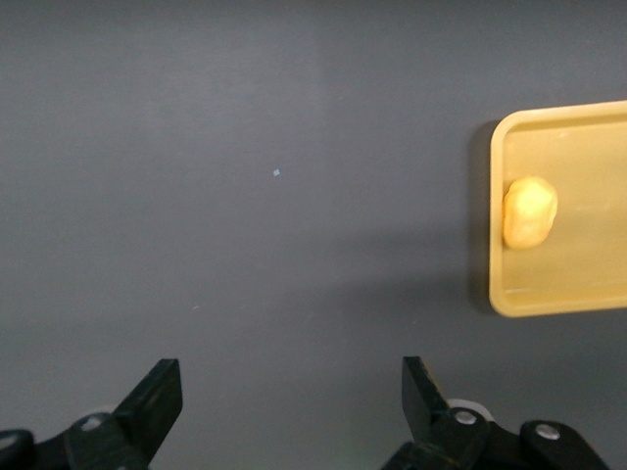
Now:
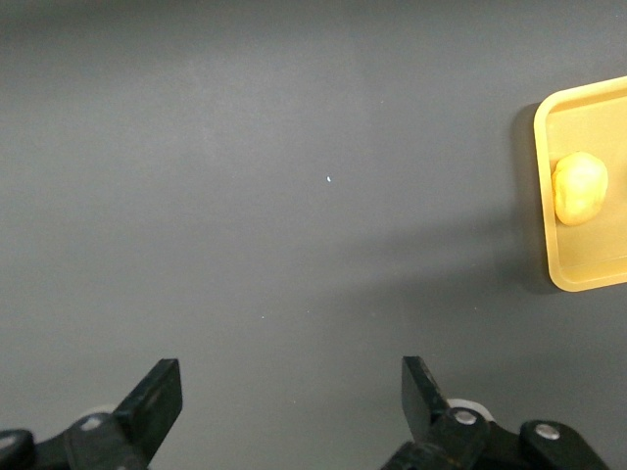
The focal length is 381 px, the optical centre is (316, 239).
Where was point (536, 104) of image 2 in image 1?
[496, 121]
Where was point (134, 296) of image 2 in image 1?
[60, 270]
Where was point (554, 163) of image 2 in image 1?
[508, 184]
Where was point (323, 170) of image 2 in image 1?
[271, 163]
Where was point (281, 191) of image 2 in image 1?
[225, 179]
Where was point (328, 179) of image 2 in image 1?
[275, 172]
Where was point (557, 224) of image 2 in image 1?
[504, 246]
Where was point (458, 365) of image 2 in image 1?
[390, 376]
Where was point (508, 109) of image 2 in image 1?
[469, 122]
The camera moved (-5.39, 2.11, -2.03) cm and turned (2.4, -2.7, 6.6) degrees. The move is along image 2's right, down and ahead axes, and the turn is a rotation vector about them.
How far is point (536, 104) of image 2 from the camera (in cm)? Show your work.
Match in image 1: (496, 121)
Lens distortion: small
Corrected for the turn = (496, 121) rotated by (-2.4, 2.7, -6.6) degrees = (502, 115)
Shift in x = 502 - 536 = -34 px
Pixels from centre = 502 - 316 = 186 px
Depth = (focal length * move right - pixels from centre * move ahead) / shift = (381 * (-5.39) - 186 * (-2.03)) / (-34) = (-2053.59 - (-377.58)) / (-34) = -1676.01 / (-34) = 49.3 cm
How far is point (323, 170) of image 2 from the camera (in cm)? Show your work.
Match in image 1: (271, 163)
Lens distortion: small
Corrected for the turn = (271, 163) rotated by (-2.4, 2.7, -6.6) degrees = (282, 184)
Shift in x = 282 - 323 = -41 px
Pixels from centre = 282 - 316 = -34 px
Depth = (focal length * move right - pixels from centre * move ahead) / shift = (381 * (-5.39) - (-34) * (-2.03)) / (-41) = (-2053.59 - 69.02) / (-41) = -2122.61 / (-41) = 51.8 cm
